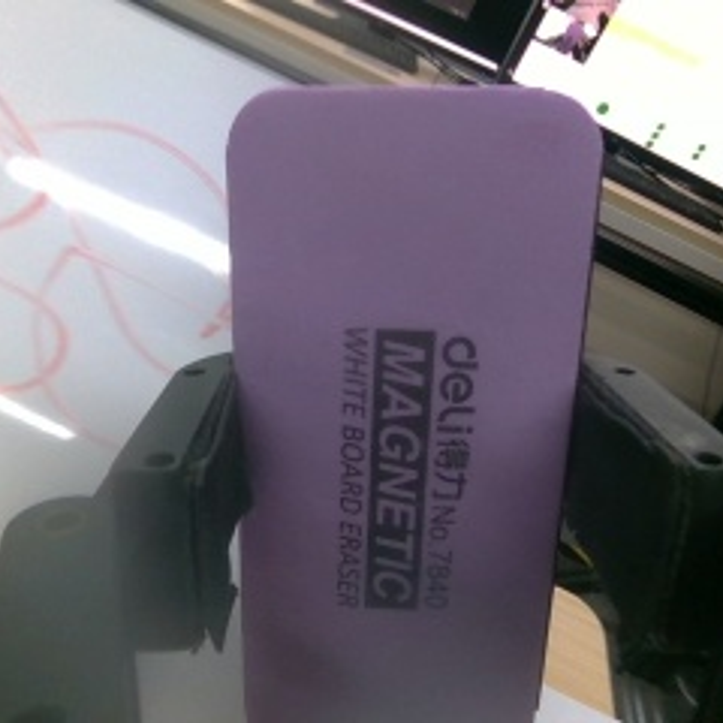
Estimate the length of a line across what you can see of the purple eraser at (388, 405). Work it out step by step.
Physical size ≈ 4.4 cm
Opposite edges: (242, 405), (570, 405)
Size in the image = 570 − 242 = 328 px
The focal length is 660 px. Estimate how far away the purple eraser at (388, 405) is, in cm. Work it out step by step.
Distance from the camera = focal length × physical size / size in the image = 660 × 4.4 / 328 = 8.9 cm
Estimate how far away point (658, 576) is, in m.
0.071
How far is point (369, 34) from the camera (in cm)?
152.1
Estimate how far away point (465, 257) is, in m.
0.082
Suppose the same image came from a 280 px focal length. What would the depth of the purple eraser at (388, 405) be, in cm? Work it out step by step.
Distance from the camera = focal length × physical size / size in the image = 280 × 4.4 / 328 = 3.8 cm
